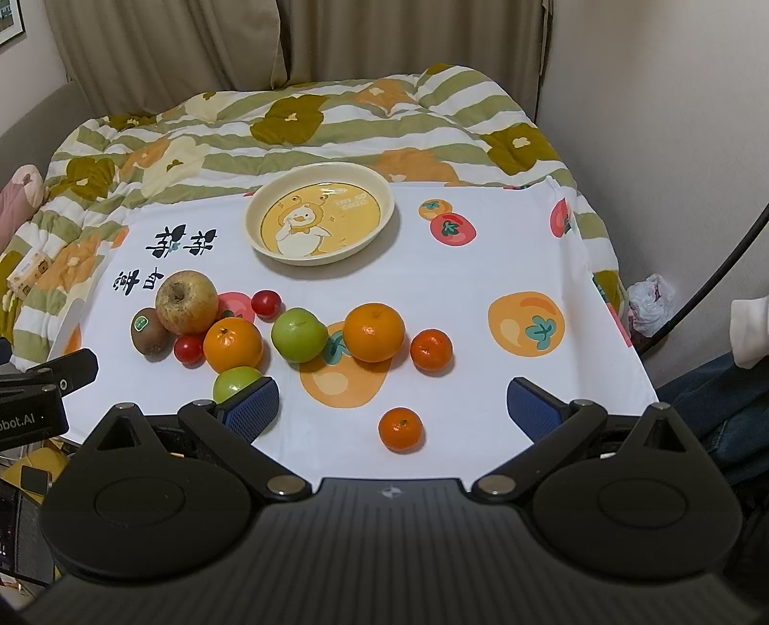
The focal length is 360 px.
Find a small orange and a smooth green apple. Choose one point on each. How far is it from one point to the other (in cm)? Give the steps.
Small orange: at (375, 331), depth ≈ 32.2 cm
Smooth green apple: at (300, 337), depth ≈ 32.0 cm
Gap in the image plane ≈ 6.8 cm
Depth gap = 32.2 − 32.0 = 0.2 cm
Distance = √(gap in the image plane² + depth gap²) = √(6.8² + 0.2²) = 6.8 cm
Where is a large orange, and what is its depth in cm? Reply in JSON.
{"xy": [233, 339], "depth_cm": 31.3}
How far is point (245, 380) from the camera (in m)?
0.289
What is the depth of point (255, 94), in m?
1.106
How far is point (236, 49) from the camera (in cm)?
104.0
